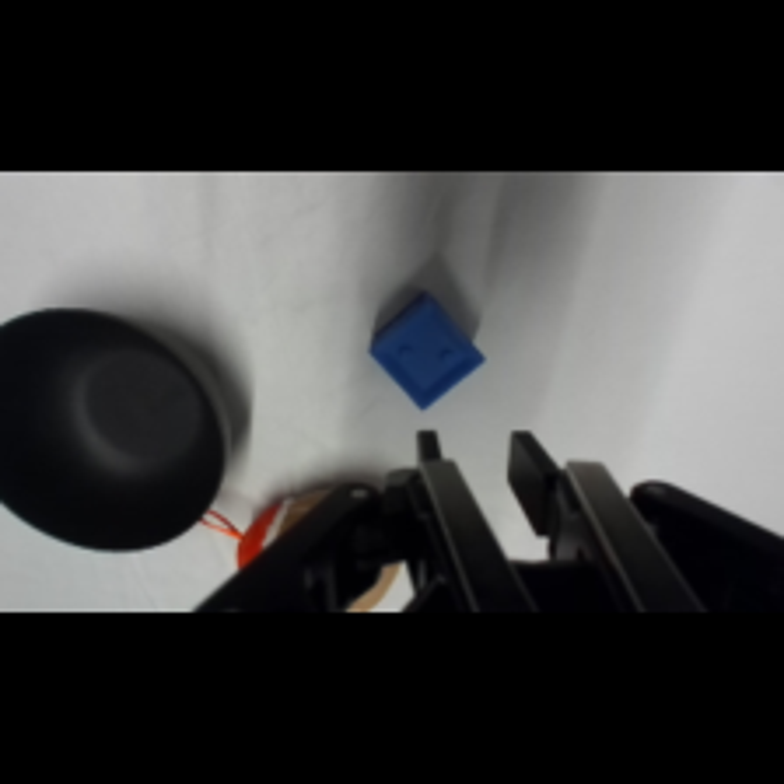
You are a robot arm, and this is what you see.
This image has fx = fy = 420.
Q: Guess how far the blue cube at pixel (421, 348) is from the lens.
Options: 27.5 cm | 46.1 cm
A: 27.5 cm
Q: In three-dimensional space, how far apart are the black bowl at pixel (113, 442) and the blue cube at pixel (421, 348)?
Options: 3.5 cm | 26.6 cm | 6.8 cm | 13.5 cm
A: 26.6 cm
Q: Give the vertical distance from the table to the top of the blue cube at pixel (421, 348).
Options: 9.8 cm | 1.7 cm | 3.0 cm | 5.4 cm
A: 5.4 cm
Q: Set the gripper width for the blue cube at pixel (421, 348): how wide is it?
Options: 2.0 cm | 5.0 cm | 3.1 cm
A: 5.0 cm
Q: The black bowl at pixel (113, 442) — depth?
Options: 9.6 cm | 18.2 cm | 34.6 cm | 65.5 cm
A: 34.6 cm
